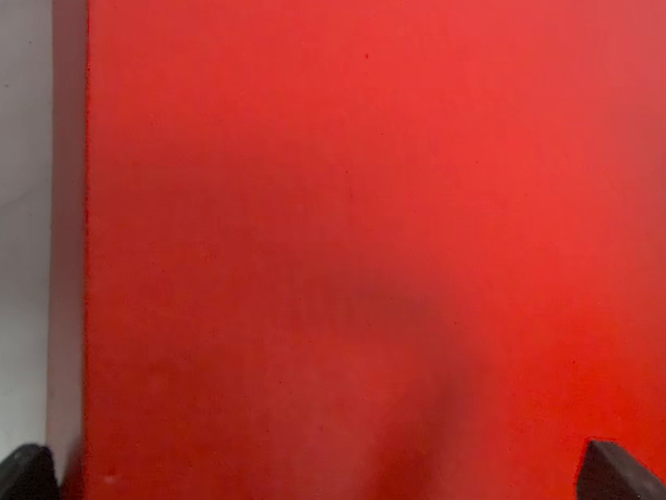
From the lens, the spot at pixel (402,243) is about 10.5 cm away.
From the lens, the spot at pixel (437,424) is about 10.1 cm away.
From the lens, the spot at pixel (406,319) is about 10.2 cm away.
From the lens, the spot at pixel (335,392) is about 9.2 cm away.
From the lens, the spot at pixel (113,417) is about 7.8 cm away.
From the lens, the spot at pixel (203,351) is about 8.4 cm away.
